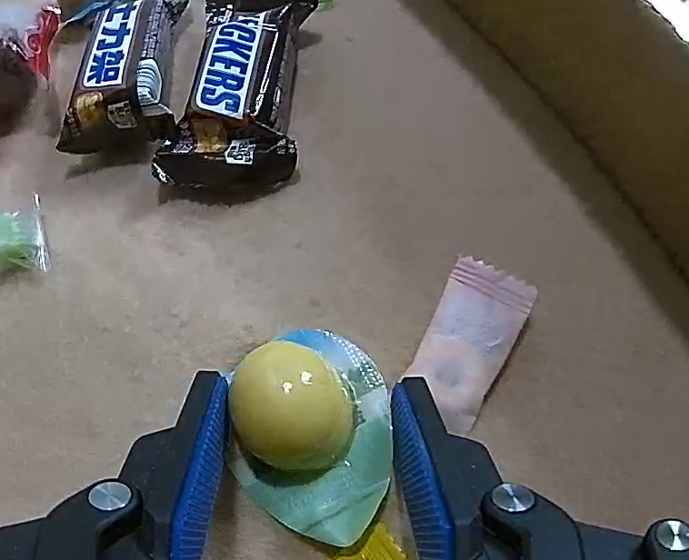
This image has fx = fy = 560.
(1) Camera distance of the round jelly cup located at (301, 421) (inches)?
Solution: 4.4 in.
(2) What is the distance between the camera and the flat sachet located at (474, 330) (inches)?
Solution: 5.4 in.
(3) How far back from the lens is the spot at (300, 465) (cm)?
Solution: 11.5 cm.
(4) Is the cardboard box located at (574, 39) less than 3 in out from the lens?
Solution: Nope.
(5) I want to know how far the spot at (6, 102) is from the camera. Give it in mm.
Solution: 166 mm.
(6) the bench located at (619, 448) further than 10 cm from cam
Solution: Yep.
